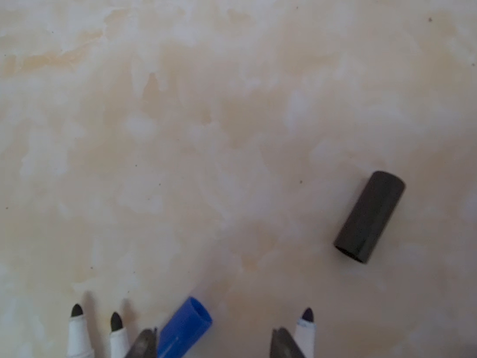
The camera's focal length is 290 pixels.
Seen through the back of a slide of this image, which side holds the black cap seen at <358, 236>, left or right?
left

Would you need to subtract from the black cap seen at <358, 236>'s x-coordinate to reach the centre's x?
yes

